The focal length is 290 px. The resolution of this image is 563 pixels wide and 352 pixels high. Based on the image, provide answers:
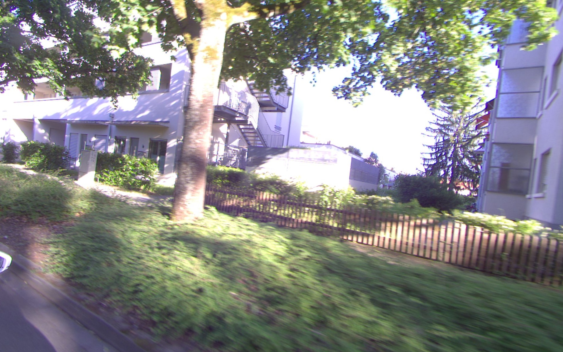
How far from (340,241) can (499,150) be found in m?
9.98

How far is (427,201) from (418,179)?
1820mm

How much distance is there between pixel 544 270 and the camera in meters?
5.43

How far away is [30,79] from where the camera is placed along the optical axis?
1111 centimetres

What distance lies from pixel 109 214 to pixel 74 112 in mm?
22691

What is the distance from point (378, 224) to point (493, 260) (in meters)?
2.27

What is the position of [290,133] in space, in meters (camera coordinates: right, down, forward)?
(0.71, -4.42, 26.27)

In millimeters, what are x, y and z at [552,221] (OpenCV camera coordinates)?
(7241, 962, 7759)

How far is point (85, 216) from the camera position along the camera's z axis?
19.6ft

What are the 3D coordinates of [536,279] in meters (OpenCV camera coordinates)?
(4.54, 1.65, 5.19)

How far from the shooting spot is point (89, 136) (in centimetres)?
2107

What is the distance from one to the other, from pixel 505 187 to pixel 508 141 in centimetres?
190

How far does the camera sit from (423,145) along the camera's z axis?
55475mm

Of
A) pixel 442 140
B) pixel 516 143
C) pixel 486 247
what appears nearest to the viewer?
pixel 486 247

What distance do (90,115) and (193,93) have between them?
21.5m

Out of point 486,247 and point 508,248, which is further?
point 486,247

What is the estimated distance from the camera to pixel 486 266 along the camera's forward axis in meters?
5.64

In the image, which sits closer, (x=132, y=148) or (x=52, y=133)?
(x=132, y=148)

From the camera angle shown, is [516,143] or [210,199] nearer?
[210,199]

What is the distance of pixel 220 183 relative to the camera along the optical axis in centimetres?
945

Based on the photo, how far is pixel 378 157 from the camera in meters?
53.8

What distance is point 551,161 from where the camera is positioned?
345 inches

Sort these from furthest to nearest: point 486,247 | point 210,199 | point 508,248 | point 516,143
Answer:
1. point 516,143
2. point 210,199
3. point 486,247
4. point 508,248
